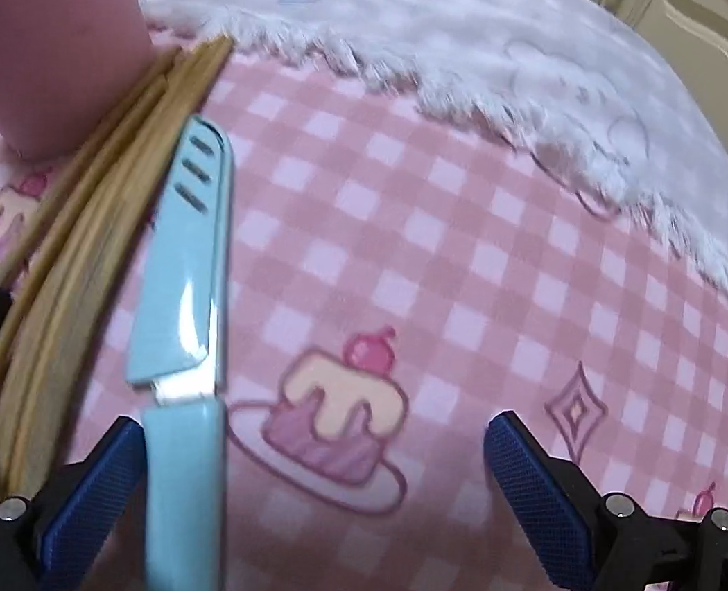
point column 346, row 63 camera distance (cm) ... 16
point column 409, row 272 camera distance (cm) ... 13
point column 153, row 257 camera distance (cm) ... 12
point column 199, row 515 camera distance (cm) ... 10
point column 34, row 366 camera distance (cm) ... 11
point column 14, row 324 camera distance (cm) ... 11
